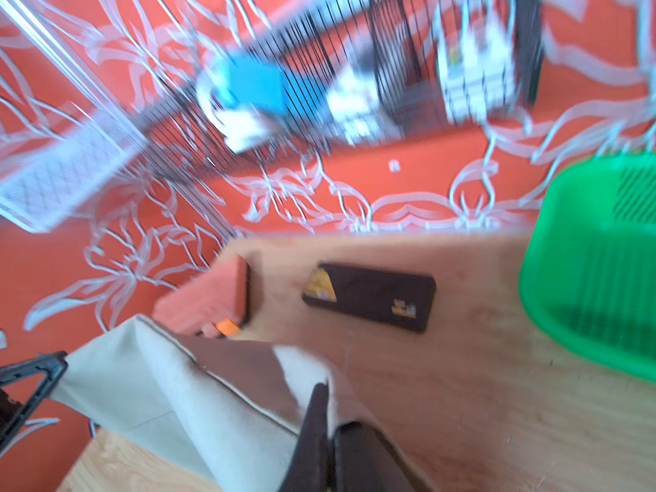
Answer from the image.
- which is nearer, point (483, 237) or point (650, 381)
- point (650, 381)
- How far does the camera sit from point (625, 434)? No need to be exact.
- 279 mm
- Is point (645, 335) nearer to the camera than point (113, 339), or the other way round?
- point (113, 339)
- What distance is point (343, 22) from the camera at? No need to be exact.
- 354 mm
